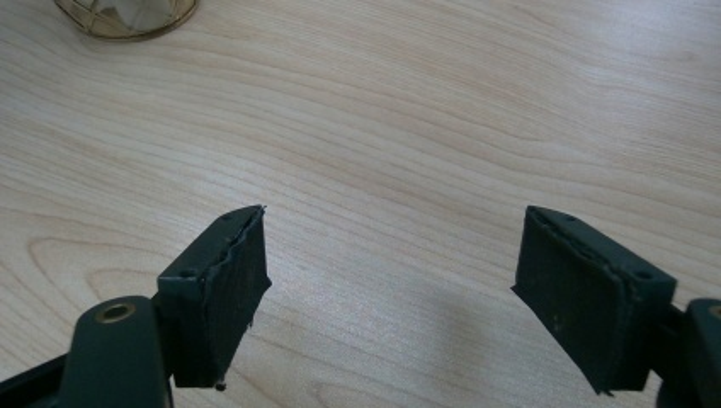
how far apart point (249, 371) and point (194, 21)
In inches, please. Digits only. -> 7.2
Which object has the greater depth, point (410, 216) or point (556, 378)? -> point (410, 216)
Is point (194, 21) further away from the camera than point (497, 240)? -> yes
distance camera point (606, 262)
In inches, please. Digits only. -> 2.7
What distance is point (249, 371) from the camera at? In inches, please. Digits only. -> 4.6
